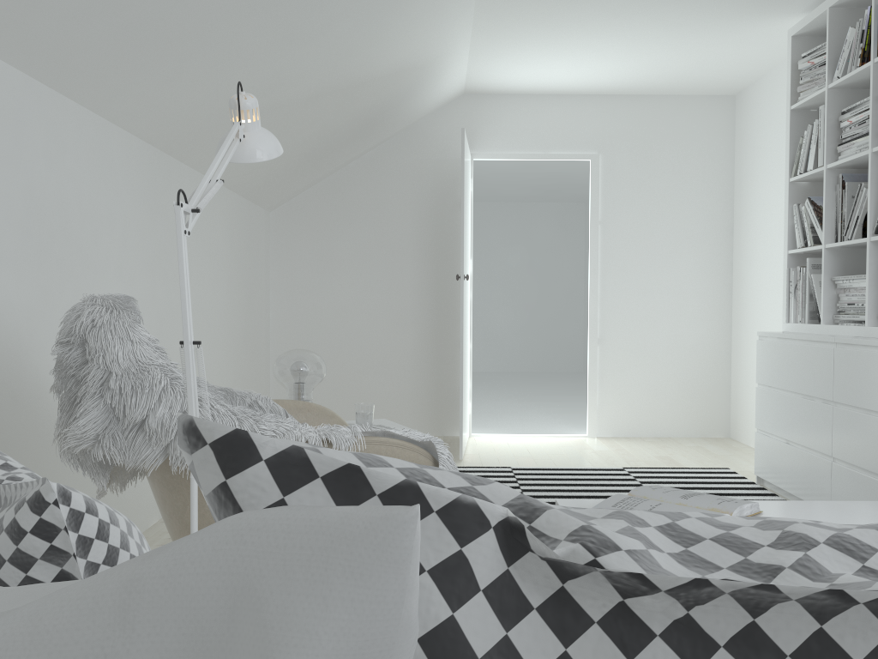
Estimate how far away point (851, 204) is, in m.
3.573
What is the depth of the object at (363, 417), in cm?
253.0
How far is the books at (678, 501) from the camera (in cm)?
154.7
